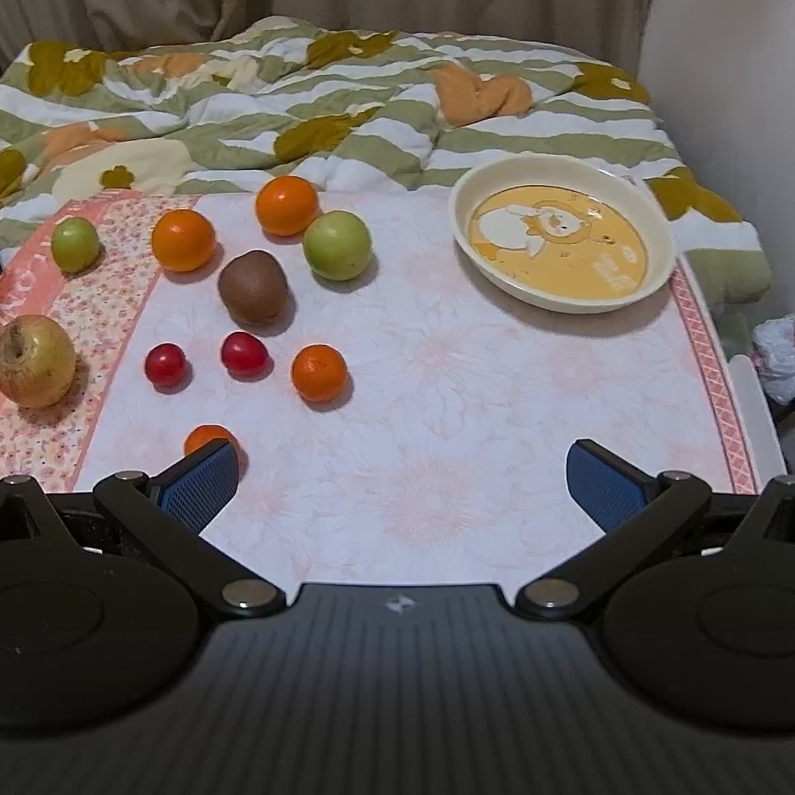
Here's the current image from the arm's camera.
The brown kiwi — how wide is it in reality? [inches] 2.0 inches.
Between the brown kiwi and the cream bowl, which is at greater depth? The cream bowl.
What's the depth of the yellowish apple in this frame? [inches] 11.8 inches.
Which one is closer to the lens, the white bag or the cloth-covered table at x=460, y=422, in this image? The cloth-covered table.
